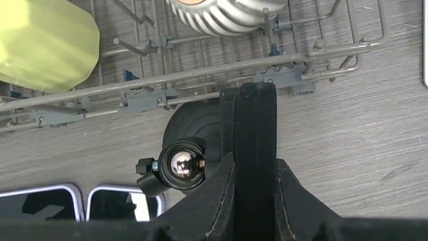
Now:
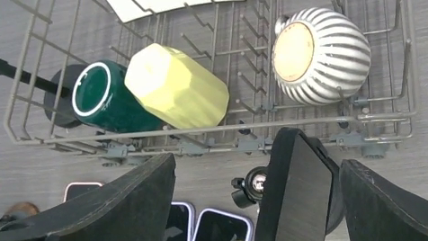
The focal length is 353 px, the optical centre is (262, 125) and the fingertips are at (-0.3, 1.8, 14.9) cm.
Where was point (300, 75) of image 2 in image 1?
out of view
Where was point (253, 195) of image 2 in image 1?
[170, 181]
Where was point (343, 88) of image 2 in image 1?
[269, 10]
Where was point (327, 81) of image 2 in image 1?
[246, 1]
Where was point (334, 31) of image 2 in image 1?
out of view
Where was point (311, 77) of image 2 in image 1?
out of view
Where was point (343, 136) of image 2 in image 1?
[271, 75]
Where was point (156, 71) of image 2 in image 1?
out of view
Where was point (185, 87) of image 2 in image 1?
[21, 25]
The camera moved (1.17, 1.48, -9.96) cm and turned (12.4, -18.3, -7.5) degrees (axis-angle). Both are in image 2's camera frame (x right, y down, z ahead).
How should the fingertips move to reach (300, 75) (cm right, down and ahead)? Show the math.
Match in image 1: out of view, so can't triangulate
Estimated depth: about 34.4 cm
Right of the camera = (x - centre x) * depth / focal length = (300 - 262) * 34.4 / 353 = 3.7 cm
Down from the camera = (y - centre y) * depth / focal length = (75 - 125) * 34.4 / 353 = -4.9 cm
From the fingertips = (right, down, depth) - fingertips = (3.7, -4.9, 34.4) - (-0.3, 1.8, 14.9) = (4.0, -6.7, 19.5) cm
Would the fingertips close on that exact spot? no
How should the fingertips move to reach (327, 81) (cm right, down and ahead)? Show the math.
Match in image 1: (246, 1)
Lens distortion: small
Without the rotation = (246, 1) rotated by (-12.4, 18.3, 7.5) degrees = (371, 85)
Shift in x = 371 - 327 = 44 px
Pixels from centre = 371 - 262 = 109 px
Depth = (focal length * move right - pixels from centre * move ahead) / shift = (353 * 1.17 - 109 * (-9.96)) / 44 = (413.01 - (-1085.64)) / 44 = 1498.65 / 44 = 34.1 cm
Right of the camera = (x - centre x) * depth / focal length = (327 - 262) * 34.1 / 353 = 6.3 cm
Down from the camera = (y - centre y) * depth / focal length = (81 - 125) * 34.1 / 353 = -4.3 cm
From the fingertips = (right, down, depth) - fingertips = (6.3, -4.3, 34.1) - (-0.3, 1.8, 14.9) = (6.6, -6.1, 19.2) cm
Would the fingertips close on that exact spot? no
